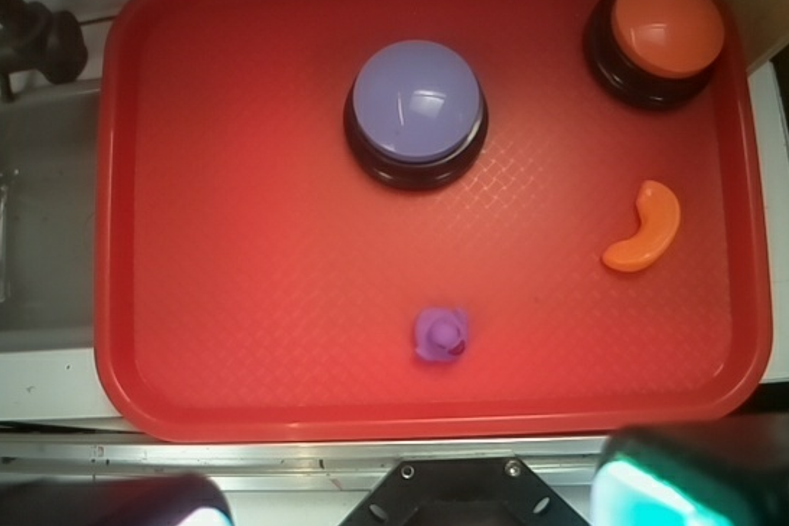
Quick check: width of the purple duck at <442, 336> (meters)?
0.031 m
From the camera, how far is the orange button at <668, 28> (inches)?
10.4 in
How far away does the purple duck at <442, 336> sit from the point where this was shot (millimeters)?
270 mm
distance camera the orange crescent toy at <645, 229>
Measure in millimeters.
281 mm
